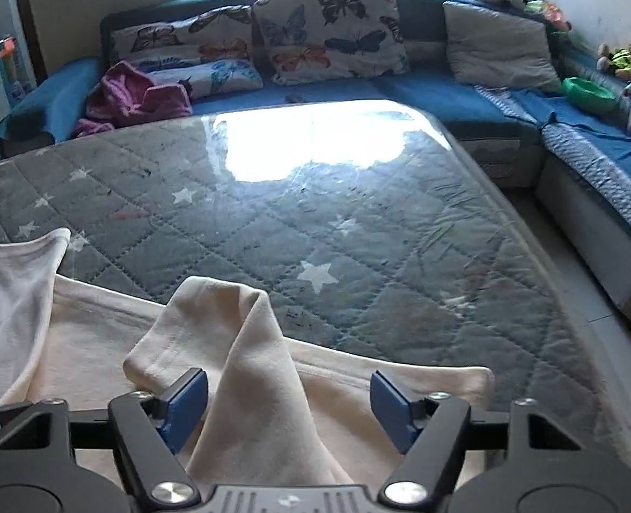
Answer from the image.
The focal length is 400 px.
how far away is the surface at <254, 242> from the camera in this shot 11.4 in
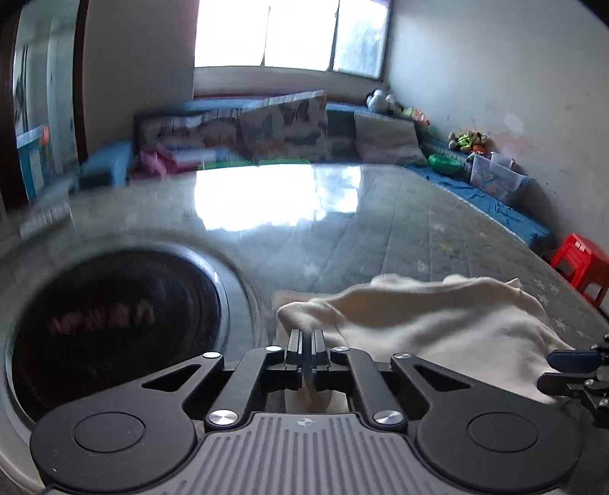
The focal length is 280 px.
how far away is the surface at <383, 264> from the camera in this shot 12.3 in
